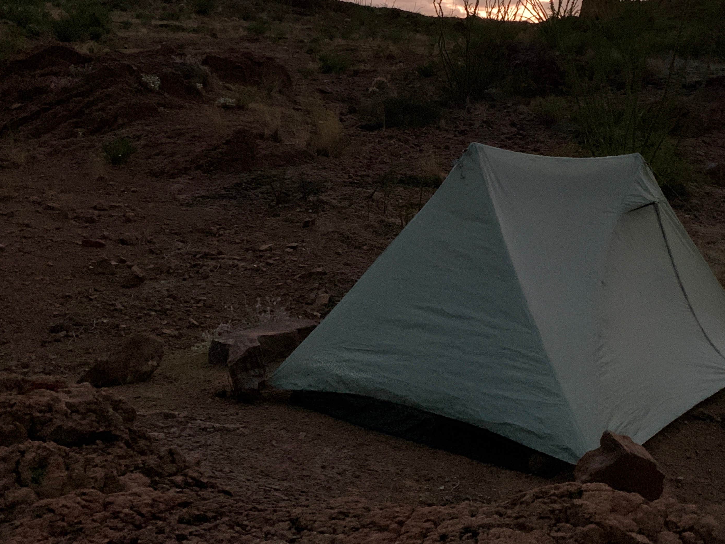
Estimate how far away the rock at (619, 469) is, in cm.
310.4
